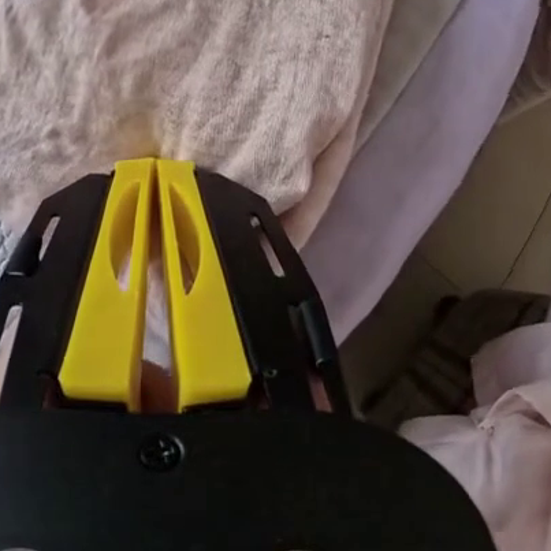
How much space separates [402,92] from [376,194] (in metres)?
0.062

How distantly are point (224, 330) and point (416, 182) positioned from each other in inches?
7.09

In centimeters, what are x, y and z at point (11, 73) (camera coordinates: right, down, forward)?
(-14.9, -10.9, 16.3)

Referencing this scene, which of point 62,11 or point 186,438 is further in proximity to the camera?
point 62,11

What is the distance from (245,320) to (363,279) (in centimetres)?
15.7

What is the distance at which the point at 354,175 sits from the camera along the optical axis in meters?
0.216

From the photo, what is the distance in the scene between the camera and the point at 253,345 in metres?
0.079

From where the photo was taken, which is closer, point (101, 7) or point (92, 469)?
point (92, 469)

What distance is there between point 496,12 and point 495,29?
0.50 inches

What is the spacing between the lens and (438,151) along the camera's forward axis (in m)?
0.219

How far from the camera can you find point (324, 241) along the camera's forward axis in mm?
221

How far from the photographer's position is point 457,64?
0.686 feet

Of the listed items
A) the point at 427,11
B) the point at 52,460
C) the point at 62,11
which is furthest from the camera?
the point at 427,11

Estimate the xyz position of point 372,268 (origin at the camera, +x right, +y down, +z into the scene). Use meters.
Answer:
(0.056, -0.002, 0.228)

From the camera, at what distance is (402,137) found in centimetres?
21.5

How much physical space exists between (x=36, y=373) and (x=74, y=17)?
0.191 meters

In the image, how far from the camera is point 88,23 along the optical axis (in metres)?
0.155

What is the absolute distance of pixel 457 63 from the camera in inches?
8.22

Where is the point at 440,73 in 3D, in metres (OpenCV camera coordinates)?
(0.108, -0.113, 0.209)

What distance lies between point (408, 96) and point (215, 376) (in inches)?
8.00

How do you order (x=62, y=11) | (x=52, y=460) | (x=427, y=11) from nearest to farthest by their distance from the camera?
(x=52, y=460), (x=62, y=11), (x=427, y=11)

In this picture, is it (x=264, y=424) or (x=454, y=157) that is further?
(x=454, y=157)

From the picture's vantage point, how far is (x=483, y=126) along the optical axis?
0.731 feet
